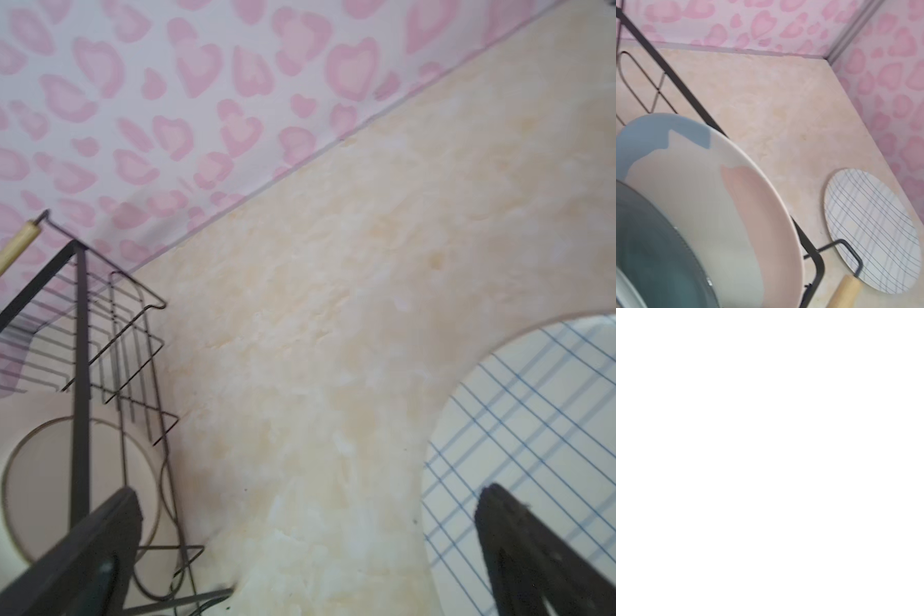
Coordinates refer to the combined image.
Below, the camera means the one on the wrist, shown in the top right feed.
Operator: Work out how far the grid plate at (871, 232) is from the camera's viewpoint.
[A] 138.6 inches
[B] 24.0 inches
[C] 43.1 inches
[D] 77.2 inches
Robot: B
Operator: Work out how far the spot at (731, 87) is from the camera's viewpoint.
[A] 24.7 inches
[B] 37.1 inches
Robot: A
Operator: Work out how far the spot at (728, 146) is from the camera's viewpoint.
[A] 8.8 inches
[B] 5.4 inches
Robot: A
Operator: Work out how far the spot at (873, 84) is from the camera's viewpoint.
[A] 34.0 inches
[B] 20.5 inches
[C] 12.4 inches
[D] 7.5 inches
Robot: A
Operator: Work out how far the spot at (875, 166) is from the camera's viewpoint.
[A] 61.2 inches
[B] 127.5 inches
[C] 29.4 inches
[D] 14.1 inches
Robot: C
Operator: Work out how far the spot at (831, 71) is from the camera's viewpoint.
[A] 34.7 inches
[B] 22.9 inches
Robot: A
